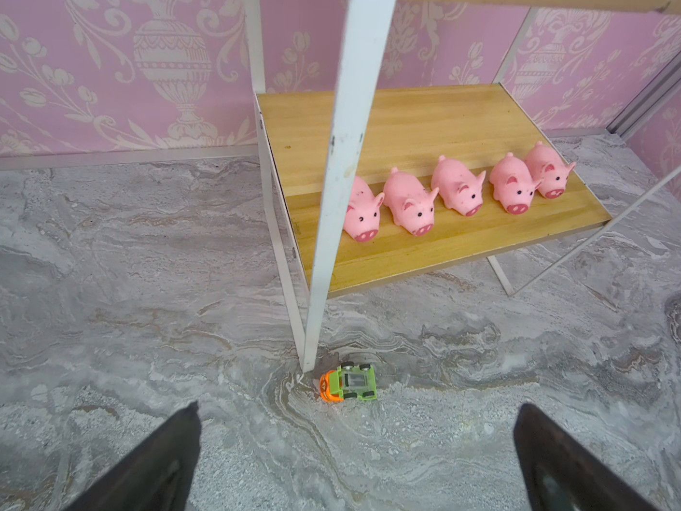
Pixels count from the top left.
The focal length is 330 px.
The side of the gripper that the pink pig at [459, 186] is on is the right.
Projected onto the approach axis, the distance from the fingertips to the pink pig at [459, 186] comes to 18 centimeters.
